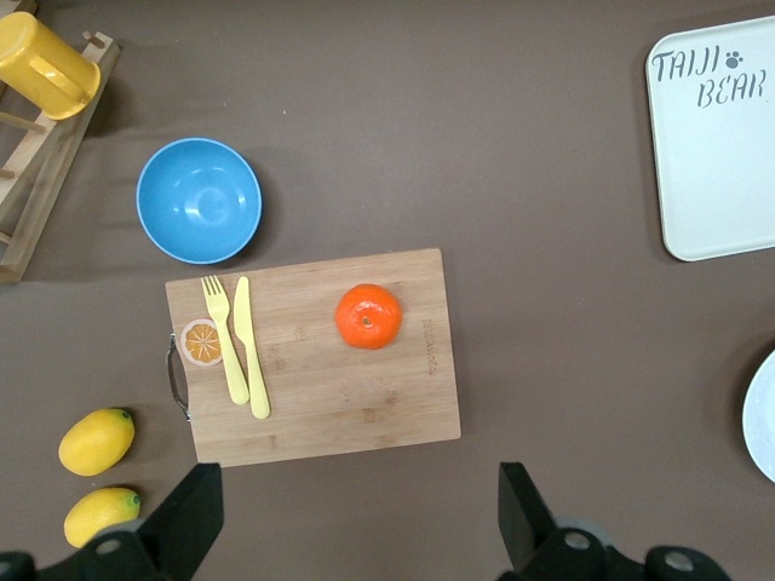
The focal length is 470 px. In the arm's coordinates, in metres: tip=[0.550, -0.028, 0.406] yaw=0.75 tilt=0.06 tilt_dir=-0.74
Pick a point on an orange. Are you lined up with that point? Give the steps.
Orange: at (369, 315)
Where the gripper would land: (380, 307)
Gap right in the image ~ -0.012 m
Gap up in the image ~ -0.008 m
Image right, in the arm's axes = (cos(yaw), sin(yaw)) = (cos(0.75), sin(0.75)) = (0.732, 0.682)
Image up, in the arm's axes = (-sin(yaw), cos(yaw)) = (-0.682, 0.732)
Move = gap right * image right + gap up * image up = -0.012 * (0.732, 0.682) + (-0.008) * (-0.682, 0.732) = (-0.003, -0.014) m
Target = tip + move = (0.550, -0.028) + (-0.003, -0.014) = (0.547, -0.042) m
Length of the move = sqrt((-0.003)**2 + (-0.014)**2) = 0.014 m
Lined up (within 0.02 m)? 0.014 < 0.02, so yes
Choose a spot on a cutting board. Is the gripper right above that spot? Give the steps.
Cutting board: at (340, 398)
Where the gripper would land: (380, 307)
Gap right in the image ~ -0.052 m
Gap up in the image ~ -0.121 m
Image right, in the arm's axes = (cos(yaw), sin(yaw)) = (cos(0.75), sin(0.75)) = (0.732, 0.682)
Image up, in the arm's axes = (-sin(yaw), cos(yaw)) = (-0.682, 0.732)
Move = gap right * image right + gap up * image up = -0.052 * (0.732, 0.682) + (-0.121) * (-0.682, 0.732) = (0.044, -0.124) m
Target = tip + move = (0.550, -0.028) + (0.044, -0.124) = (0.594, -0.152) m
Length of the move = sqrt(0.044**2 + (-0.124)**2) = 0.132 m
Lined up (within 0.02 m)? 0.132 >= 0.02, so no
